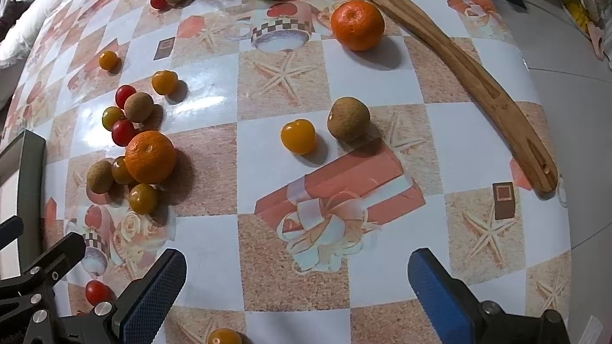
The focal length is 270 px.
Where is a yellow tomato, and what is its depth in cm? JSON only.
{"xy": [225, 343], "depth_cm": 13.3}
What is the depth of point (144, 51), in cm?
21.5
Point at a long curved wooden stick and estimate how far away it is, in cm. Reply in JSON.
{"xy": [452, 50], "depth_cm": 15.8}
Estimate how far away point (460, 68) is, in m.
0.15
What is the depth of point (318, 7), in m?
0.20
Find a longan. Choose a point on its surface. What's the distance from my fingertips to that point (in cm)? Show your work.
Where the fingertips would meet: at (298, 249), depth ≈ 12.9 cm
Longan: at (347, 118), depth ≈ 14.9 cm
Ahead = object depth − fingertip depth = 14.9 − 12.9 = 2.0 cm
Right of the fingertips ≈ 2.9 cm
Down from the fingertips ≈ -7.0 cm
Distance = √(ahead² + right² + down²) = √(2.0² + 2.9² + (-7.0)²) = 7.8 cm
